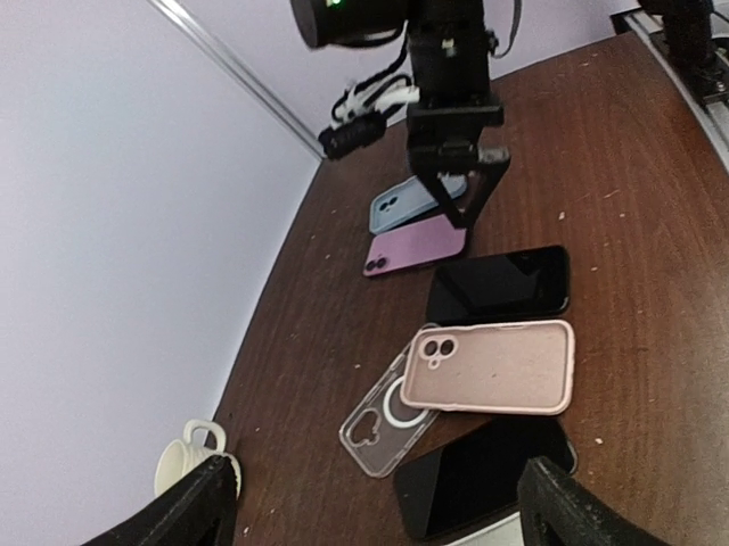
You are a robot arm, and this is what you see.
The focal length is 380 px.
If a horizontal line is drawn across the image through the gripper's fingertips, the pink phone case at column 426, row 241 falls above it.
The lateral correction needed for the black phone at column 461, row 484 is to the right.
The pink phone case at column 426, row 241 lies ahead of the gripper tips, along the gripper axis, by 375 mm.
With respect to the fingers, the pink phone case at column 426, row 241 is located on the right.
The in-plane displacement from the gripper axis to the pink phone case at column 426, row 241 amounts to 57 mm right and 54 mm down.
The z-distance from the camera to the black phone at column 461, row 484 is 270 mm.
